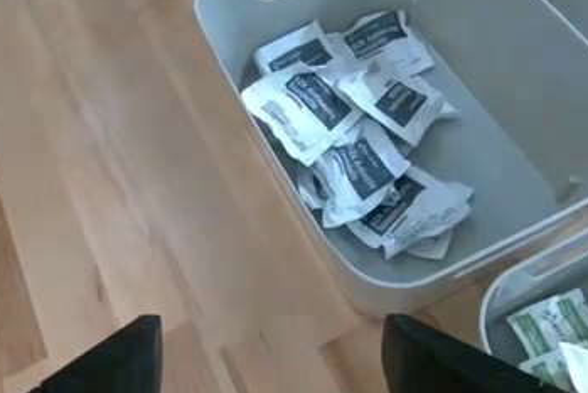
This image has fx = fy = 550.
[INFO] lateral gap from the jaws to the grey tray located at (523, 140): Right 0.147 meters.
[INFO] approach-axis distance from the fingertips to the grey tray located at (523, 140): 0.197 meters.
